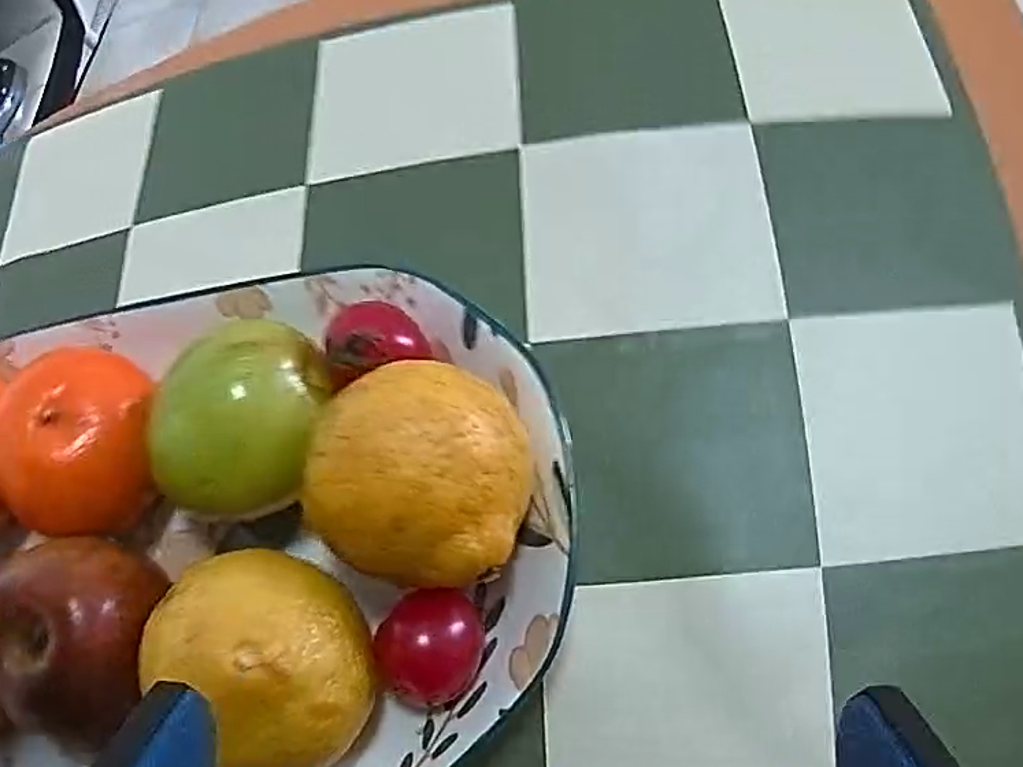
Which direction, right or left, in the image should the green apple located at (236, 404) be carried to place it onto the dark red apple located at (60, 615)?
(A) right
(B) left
(B)
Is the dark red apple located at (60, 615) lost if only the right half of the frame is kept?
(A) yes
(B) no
(A)
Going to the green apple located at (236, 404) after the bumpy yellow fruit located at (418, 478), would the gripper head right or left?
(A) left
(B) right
(A)
